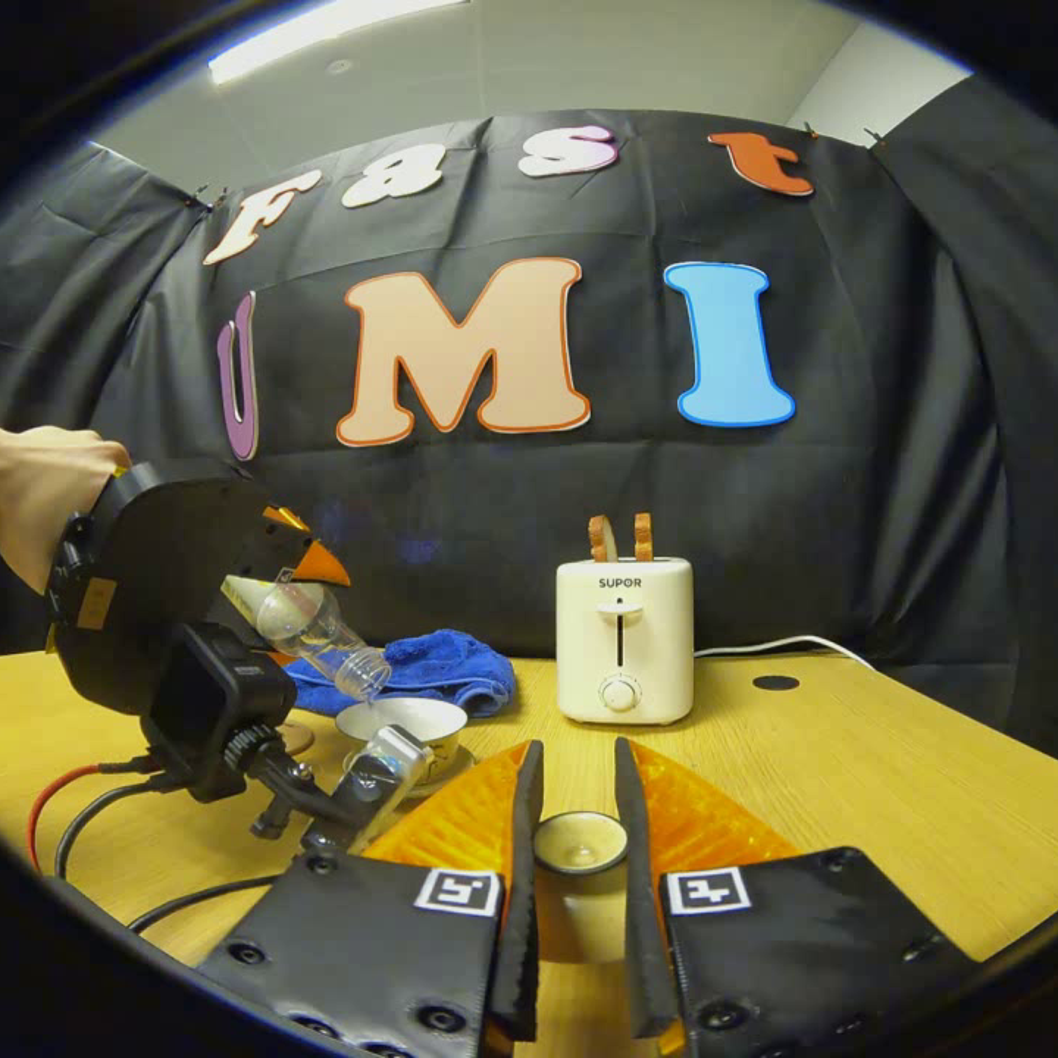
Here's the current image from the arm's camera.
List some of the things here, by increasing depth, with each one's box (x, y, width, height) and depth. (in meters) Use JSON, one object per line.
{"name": "white toaster", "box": [555, 553, 139, 171], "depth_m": 0.403}
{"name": "blue towel", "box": [285, 629, 231, 90], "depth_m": 0.479}
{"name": "blue letter", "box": [663, 262, 132, 166], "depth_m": 0.600}
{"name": "orange letter", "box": [337, 257, 252, 190], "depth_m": 0.609}

